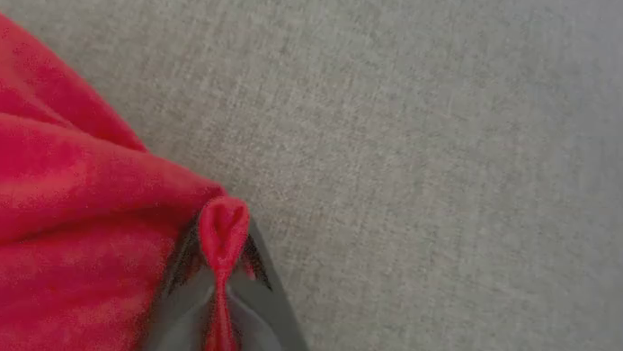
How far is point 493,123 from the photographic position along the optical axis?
14.6 centimetres

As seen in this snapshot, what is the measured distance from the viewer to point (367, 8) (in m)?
0.137

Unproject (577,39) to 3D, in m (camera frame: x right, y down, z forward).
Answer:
(0.091, -0.047, 0.166)

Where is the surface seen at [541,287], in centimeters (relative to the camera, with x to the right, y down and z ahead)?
(6.5, 3.2, 13.8)

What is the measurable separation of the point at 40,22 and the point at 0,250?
0.061 meters

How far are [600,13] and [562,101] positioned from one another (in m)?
0.044

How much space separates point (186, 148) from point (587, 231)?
123mm

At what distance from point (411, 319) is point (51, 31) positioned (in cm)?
12.1

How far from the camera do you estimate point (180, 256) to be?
0.314 ft

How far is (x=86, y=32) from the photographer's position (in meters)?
0.109

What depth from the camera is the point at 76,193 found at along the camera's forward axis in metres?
0.090

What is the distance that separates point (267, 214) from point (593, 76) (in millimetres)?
125

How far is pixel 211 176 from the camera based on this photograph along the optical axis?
0.367ft

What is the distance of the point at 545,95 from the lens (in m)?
0.155

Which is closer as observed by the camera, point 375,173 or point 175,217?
point 175,217

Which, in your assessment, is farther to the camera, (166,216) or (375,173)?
(375,173)

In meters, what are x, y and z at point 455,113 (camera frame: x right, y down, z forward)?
(0.042, -0.018, 0.141)

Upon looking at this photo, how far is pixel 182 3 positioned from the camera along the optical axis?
119mm

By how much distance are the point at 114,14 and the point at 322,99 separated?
0.203ft

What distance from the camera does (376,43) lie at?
0.136 m
